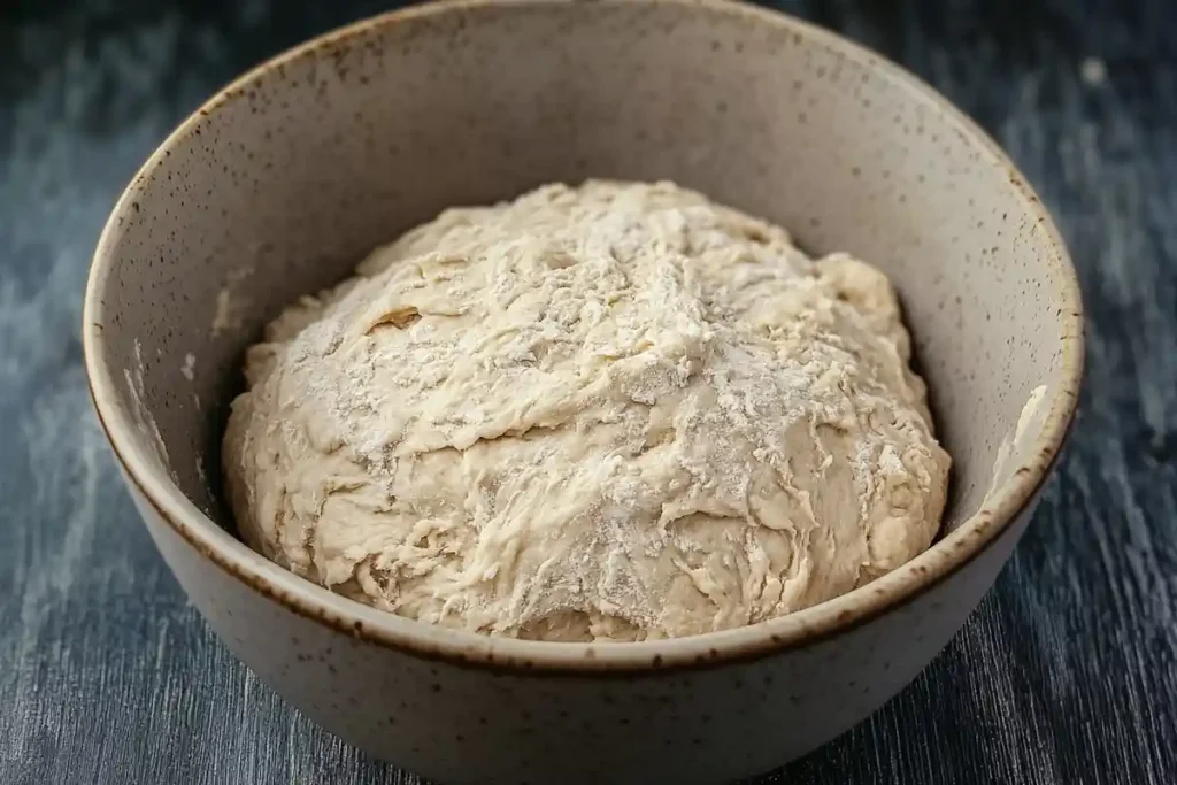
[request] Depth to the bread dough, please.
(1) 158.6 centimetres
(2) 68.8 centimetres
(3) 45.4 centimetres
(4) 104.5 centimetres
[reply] 3
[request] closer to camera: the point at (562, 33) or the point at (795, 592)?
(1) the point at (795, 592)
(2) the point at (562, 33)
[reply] 1
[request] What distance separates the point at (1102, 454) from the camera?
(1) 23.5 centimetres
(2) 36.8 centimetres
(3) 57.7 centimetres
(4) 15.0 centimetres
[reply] 3
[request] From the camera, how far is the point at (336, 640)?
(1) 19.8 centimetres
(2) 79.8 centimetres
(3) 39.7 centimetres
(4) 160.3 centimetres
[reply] 3
